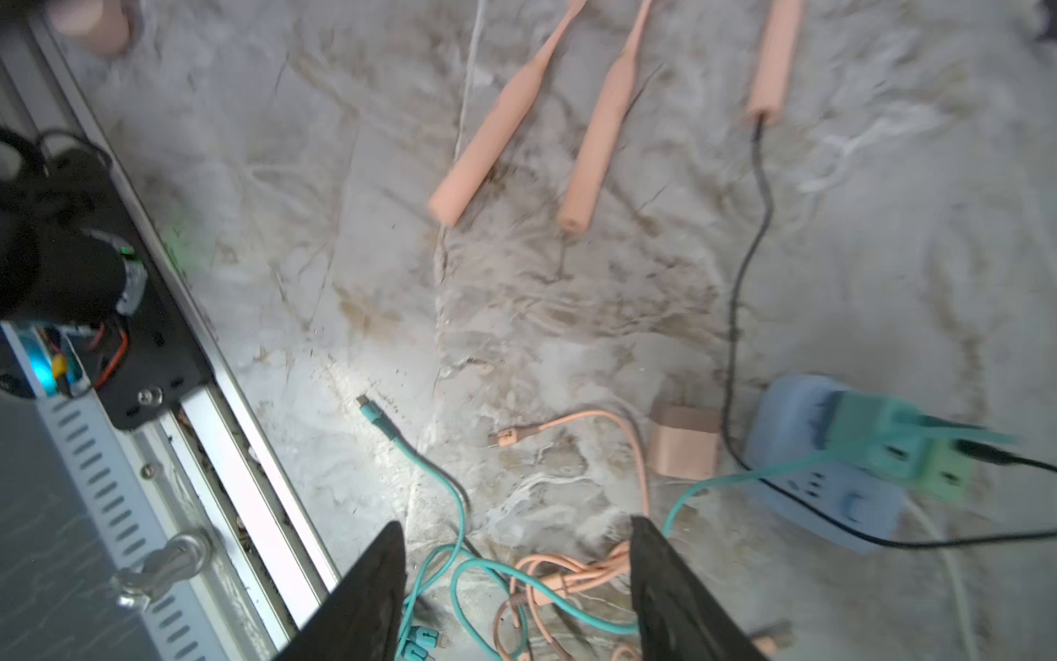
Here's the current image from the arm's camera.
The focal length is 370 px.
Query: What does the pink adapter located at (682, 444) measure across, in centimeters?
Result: 4.7 centimeters
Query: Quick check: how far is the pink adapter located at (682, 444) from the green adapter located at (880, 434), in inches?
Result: 4.2 inches
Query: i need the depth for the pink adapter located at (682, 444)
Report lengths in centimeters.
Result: 25.6 centimeters
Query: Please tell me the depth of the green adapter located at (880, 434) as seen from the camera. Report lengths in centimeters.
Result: 21.4 centimeters
